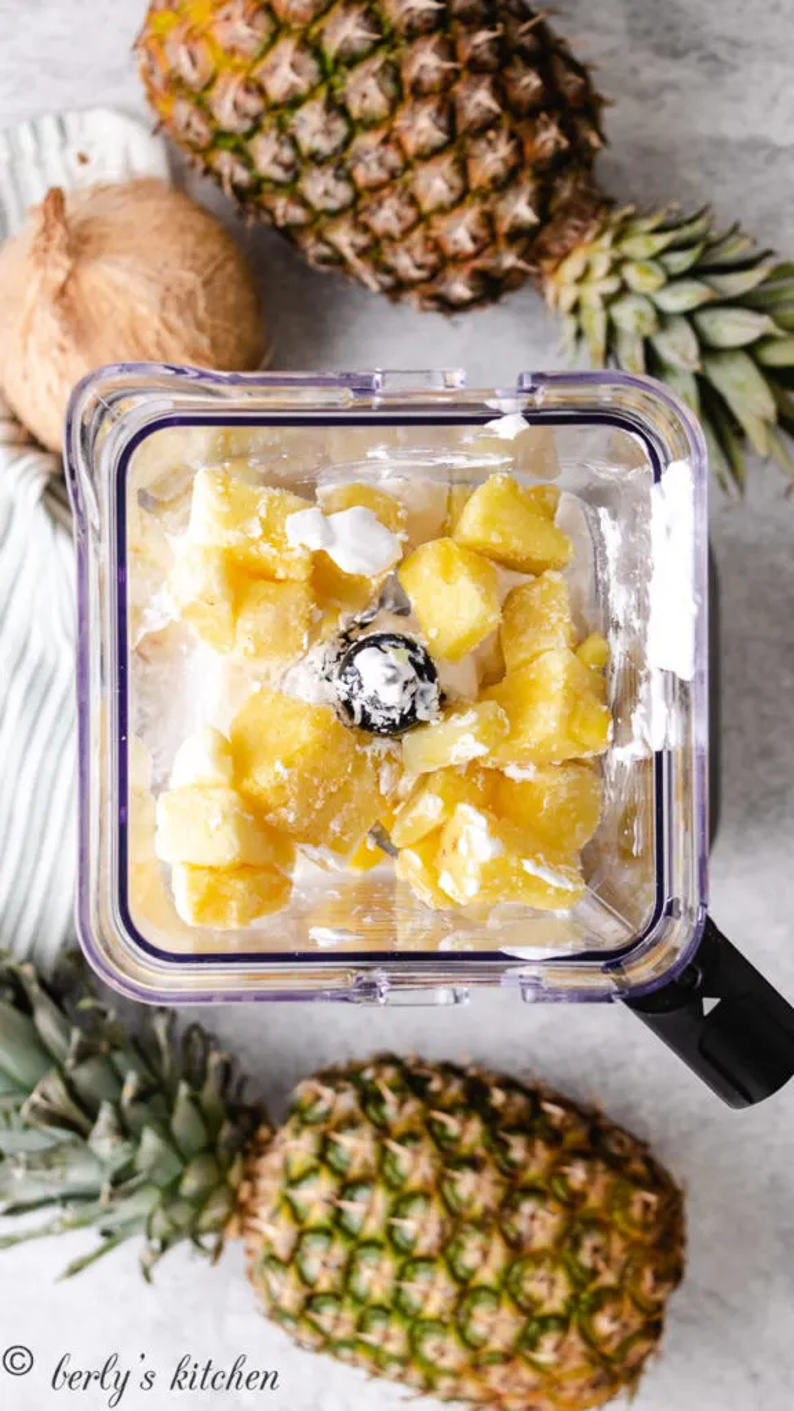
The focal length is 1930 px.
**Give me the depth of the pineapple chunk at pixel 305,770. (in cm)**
Estimated at 42.1 cm.

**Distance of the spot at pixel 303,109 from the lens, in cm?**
The spot at pixel 303,109 sits about 51.6 cm away.

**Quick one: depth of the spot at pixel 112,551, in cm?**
About 45.0 cm.

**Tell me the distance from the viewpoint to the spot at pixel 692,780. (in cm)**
Estimated at 44.2 cm.

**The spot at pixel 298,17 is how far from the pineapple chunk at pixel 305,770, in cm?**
My estimate is 21.6 cm.

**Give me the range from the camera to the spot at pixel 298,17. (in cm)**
That's 51.0 cm.

